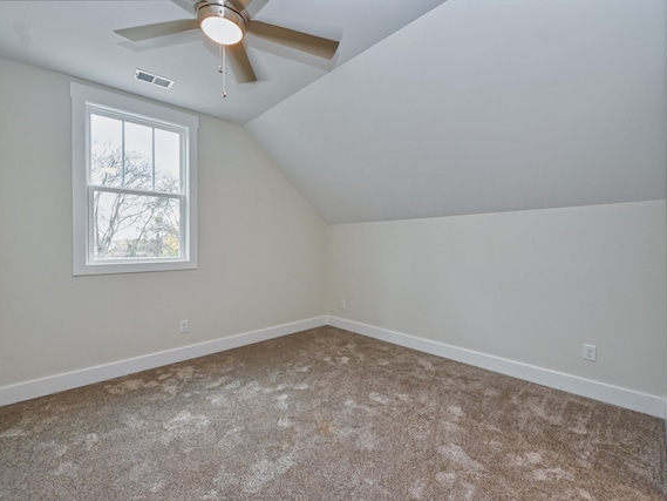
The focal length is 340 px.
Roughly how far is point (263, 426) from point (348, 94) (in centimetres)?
249

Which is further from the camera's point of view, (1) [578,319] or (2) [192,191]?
(2) [192,191]

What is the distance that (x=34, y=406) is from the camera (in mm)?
2380

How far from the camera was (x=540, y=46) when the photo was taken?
1.83 metres

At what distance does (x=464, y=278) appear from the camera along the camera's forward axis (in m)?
3.23

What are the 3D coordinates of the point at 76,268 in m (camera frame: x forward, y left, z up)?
(2.69, 2.06, -0.14)

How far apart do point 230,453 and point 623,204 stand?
9.89 ft

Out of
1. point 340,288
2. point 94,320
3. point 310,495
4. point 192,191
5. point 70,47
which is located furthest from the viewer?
point 340,288

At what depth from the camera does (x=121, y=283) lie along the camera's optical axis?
9.62ft

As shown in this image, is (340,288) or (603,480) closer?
(603,480)

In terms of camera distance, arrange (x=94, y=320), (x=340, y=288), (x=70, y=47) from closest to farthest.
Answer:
(x=70, y=47), (x=94, y=320), (x=340, y=288)

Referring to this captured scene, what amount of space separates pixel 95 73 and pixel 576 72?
10.8 feet

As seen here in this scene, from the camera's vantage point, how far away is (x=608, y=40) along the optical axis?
1.69 meters

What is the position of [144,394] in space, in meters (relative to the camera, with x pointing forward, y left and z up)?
(2.58, 1.45, -1.11)

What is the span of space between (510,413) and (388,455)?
988 mm

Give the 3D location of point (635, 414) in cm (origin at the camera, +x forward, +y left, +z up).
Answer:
(225, -201, -109)

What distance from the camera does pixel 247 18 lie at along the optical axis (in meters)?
1.67

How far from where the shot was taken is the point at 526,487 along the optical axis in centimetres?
159

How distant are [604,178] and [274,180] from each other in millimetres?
3119

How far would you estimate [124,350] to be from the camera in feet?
9.73

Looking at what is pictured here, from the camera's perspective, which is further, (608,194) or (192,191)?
(192,191)

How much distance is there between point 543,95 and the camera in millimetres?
2048

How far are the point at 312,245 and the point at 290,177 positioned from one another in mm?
944
